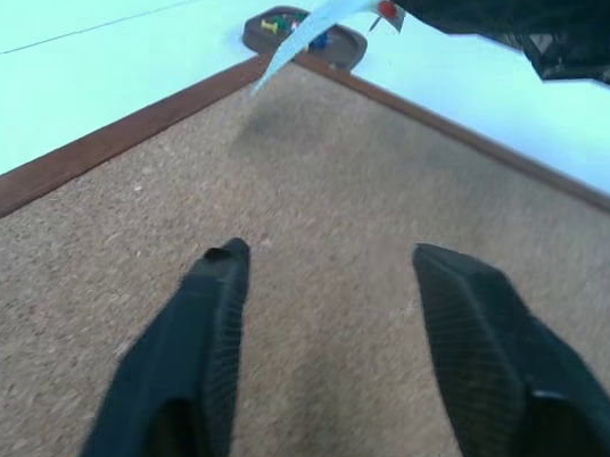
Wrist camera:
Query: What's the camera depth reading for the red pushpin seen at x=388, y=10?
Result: 14.8 centimeters
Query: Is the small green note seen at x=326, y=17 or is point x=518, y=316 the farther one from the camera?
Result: the small green note seen at x=326, y=17
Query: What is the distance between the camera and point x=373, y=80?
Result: 34.5 centimeters
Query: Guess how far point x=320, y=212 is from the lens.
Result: 20.0 centimeters
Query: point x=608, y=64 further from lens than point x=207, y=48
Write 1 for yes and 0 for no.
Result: 0
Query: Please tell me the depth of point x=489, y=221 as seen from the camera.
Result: 22.8 centimeters
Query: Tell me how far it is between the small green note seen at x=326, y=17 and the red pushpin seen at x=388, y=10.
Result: 2.8 centimeters
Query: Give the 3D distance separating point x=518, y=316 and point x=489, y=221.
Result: 16.7 centimeters
